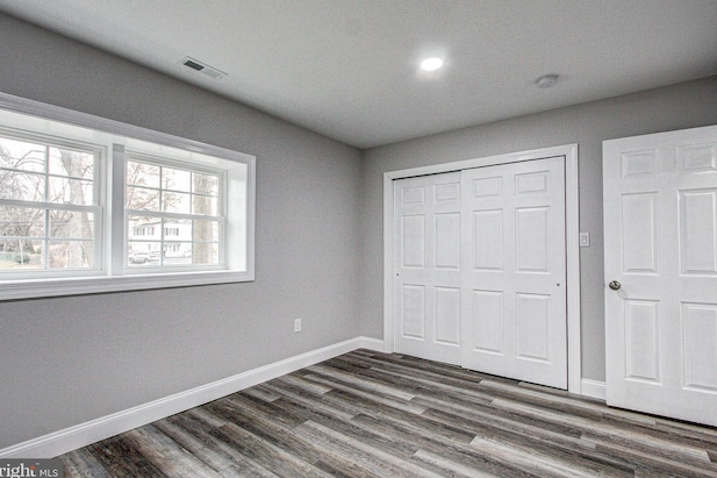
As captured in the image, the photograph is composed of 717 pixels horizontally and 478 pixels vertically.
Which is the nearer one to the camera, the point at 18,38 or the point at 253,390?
the point at 18,38

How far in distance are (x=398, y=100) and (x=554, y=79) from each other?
119 centimetres

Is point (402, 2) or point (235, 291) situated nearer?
point (402, 2)

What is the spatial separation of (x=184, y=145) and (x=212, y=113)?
0.39m

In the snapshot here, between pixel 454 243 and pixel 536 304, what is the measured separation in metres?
0.98

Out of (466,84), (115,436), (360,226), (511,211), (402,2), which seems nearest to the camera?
(402,2)

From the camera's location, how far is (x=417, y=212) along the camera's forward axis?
4264 mm

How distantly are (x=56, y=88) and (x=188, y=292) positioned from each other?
1.55m

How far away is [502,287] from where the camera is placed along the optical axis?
3.63 metres

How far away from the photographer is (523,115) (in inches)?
139

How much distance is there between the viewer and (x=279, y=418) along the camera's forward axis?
8.79ft

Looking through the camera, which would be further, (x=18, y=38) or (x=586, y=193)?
(x=586, y=193)

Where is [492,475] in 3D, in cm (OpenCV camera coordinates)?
(72, 128, 203)

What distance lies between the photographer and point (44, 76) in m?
2.15

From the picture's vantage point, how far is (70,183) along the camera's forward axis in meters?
2.44

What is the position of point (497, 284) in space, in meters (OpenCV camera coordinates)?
(1.36, 0.44, 3.65)

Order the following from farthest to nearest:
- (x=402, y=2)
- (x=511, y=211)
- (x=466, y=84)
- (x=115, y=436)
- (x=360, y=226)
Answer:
(x=360, y=226) → (x=511, y=211) → (x=466, y=84) → (x=115, y=436) → (x=402, y=2)

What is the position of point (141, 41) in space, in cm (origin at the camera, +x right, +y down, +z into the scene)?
(-134, -122, 228)

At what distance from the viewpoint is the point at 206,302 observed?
2.97m

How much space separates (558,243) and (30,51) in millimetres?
4022

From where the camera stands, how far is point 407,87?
2942 millimetres

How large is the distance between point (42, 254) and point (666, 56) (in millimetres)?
4229

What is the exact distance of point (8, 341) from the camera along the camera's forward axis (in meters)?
2.03
